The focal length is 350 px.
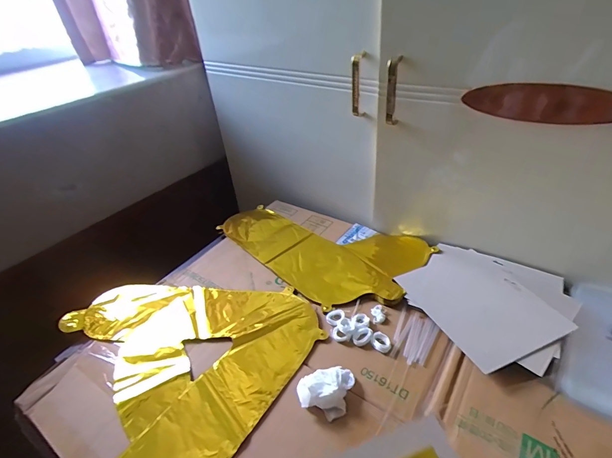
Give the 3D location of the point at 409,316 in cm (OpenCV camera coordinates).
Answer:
(15.7, 13.3, 52.7)

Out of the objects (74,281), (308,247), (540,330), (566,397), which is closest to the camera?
(566,397)

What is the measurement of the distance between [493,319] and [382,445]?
23.8 centimetres

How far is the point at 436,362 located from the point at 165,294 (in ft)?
1.473

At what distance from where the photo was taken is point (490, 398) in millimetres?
423

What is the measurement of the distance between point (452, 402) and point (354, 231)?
0.369m

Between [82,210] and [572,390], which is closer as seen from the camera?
[572,390]

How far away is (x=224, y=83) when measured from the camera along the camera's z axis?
0.912m

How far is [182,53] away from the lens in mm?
1099

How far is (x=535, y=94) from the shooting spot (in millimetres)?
437

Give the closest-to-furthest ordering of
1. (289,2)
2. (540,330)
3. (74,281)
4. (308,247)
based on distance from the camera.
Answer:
(540,330)
(308,247)
(74,281)
(289,2)

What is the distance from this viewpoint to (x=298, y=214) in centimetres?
79.7

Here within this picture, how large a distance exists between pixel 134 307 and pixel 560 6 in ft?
2.911

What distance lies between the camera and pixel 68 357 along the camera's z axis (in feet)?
1.808

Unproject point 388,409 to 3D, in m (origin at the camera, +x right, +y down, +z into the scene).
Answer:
(0.099, 0.218, 0.421)

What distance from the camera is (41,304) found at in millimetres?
932

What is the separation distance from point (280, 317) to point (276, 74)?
923mm

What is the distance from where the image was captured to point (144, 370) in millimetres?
489

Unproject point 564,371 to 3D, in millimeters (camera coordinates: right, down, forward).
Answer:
(326, 180, 439)

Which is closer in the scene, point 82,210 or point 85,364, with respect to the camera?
point 85,364

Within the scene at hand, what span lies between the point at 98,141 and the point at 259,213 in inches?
18.34

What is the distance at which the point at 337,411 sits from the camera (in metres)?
0.420

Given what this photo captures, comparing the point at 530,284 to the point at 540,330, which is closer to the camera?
the point at 540,330
